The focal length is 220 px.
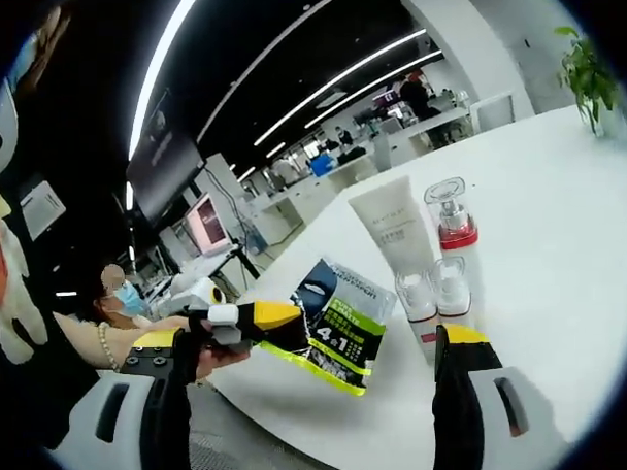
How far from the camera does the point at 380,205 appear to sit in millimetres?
189

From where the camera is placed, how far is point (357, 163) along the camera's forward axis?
2.64 m

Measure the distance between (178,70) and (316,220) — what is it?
8.407 ft

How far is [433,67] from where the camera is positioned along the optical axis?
3537 millimetres

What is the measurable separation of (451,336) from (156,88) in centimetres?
308.1

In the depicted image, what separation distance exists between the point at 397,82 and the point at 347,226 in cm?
539.0

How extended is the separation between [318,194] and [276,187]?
2.07 m

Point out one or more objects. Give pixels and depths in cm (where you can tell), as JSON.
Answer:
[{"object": "red collar", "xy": [454, 237], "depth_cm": 15.7}, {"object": "white table", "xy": [559, 224]}, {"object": "white tube", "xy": [392, 225], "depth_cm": 19.1}, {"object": "bracelet", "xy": [106, 340]}]

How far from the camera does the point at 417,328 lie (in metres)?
0.17

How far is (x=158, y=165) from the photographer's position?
687 mm

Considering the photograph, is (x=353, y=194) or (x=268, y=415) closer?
(x=268, y=415)

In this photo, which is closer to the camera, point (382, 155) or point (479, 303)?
point (479, 303)

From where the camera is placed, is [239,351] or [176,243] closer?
[239,351]

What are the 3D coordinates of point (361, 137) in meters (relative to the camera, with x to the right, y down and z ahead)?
(1.211, -2.443, 5.012)

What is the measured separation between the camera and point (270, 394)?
0.868ft

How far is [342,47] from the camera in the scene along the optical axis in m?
2.88

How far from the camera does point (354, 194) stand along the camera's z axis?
1081 mm

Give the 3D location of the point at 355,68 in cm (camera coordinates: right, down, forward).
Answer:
(93.9, -365.5, 371.0)
